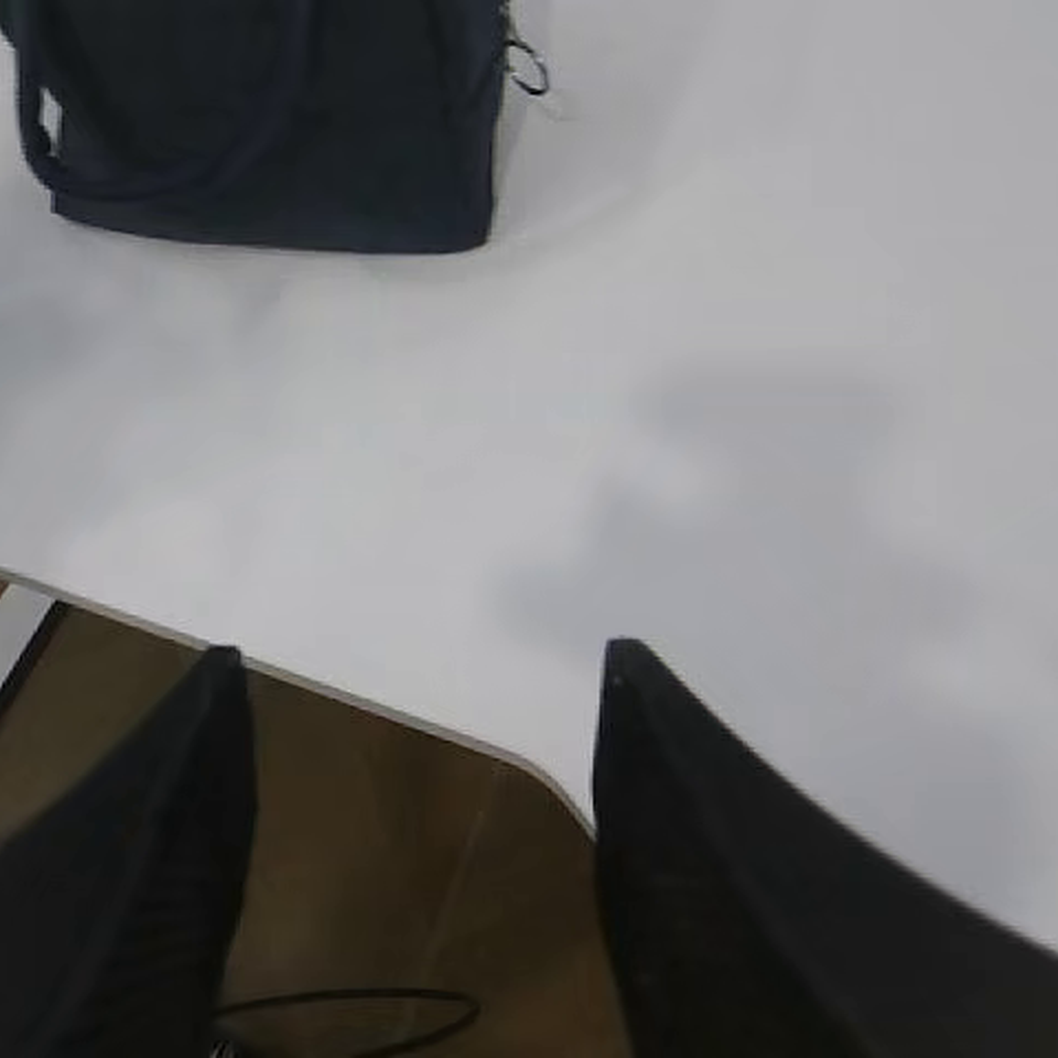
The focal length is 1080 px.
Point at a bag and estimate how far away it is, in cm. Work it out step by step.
Location: (247, 122)
Opposite edges: (20, 126), (494, 126)
Size in pixels = 494 - 20 = 474 px
Physical size ≈ 20.8 cm
Distance from the camera = focal length * physical size / size in pixels = 1080 * 20.8 / 474 = 47.4 cm
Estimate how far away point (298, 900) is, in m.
1.156
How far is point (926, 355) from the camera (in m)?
0.498
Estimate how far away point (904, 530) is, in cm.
45.3
